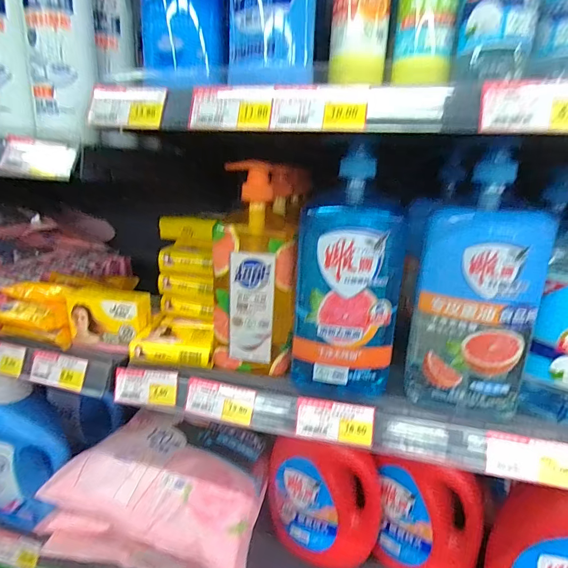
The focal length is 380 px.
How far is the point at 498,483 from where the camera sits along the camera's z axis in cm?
58.1

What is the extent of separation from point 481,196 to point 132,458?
22.80 inches

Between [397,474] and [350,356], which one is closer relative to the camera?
[350,356]

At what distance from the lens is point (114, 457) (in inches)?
22.36

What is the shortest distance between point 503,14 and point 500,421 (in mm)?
357

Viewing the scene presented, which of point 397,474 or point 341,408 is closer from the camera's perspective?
point 341,408

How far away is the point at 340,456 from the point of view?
52.9 centimetres

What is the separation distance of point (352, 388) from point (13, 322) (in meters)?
0.432

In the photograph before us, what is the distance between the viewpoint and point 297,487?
22.21 inches

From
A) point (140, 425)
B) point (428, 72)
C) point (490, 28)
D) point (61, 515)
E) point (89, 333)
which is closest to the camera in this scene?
point (490, 28)

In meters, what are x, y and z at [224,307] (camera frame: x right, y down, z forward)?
(-0.068, 0.026, 0.426)

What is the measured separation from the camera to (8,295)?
19.66 inches

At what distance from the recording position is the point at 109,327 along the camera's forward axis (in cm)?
47.4

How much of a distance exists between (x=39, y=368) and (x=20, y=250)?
0.282 metres

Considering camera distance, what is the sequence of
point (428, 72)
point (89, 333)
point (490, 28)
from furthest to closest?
point (89, 333) > point (428, 72) > point (490, 28)

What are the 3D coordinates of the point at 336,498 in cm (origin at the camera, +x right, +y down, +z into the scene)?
(7.7, 31.1, 54.6)

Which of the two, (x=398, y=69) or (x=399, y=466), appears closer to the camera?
(x=398, y=69)

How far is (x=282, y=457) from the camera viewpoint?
0.579m

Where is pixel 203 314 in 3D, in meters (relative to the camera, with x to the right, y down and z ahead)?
(-0.109, 0.041, 0.509)

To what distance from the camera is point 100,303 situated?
0.461 metres

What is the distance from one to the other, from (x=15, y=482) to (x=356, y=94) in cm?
71.6

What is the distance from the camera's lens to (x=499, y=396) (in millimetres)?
356

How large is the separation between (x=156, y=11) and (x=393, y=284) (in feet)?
1.245
